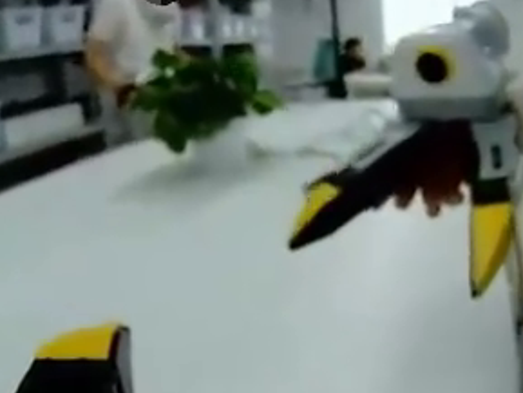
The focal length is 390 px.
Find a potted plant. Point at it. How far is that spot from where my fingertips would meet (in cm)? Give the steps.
Where the fingertips would meet: at (329, 329), depth ≈ 11.6 cm
Potted plant: at (196, 98), depth ≈ 80.8 cm
Ahead = object depth - fingertip depth = 80.8 - 11.6 = 69.2 cm
Right of the fingertips ≈ -27.1 cm
Down from the fingertips ≈ -17.0 cm
Total distance = √(ahead² + right² + down²) = √(69.2² + (-27.1)² + (-17.0)²) = 76.2 cm
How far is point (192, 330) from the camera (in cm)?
35.5
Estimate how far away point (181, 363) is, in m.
0.305
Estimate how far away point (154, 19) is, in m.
1.479
